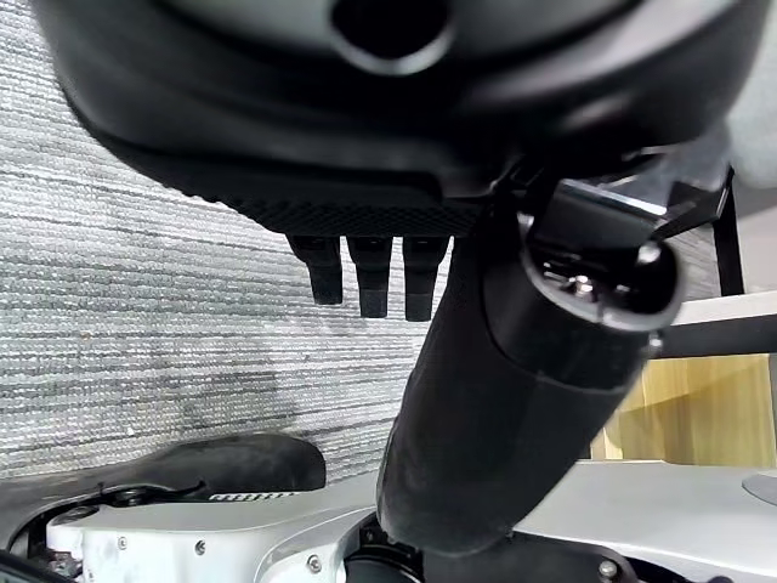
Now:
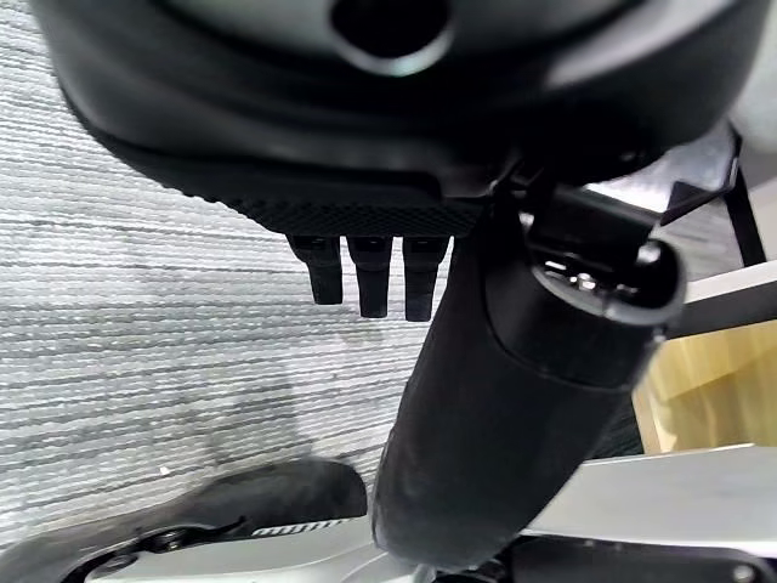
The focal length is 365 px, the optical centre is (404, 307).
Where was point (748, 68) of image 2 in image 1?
on the gripper
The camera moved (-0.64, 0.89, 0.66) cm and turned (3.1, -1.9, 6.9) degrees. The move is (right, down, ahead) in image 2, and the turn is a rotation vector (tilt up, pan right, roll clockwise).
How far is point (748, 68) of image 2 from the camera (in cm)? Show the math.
Match in image 1: it moves with the camera, so can't triangulate
Depth ≈ 4.7 cm
